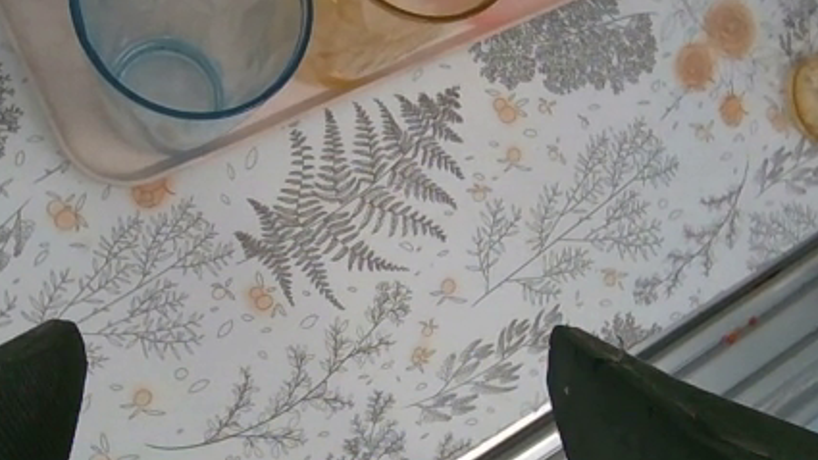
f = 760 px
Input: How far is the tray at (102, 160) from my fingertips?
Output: 261 millimeters
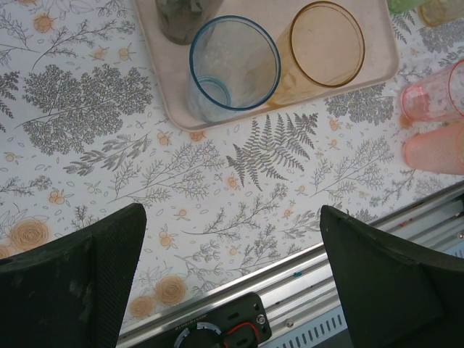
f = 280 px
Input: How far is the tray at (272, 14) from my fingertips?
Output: 361 millimeters
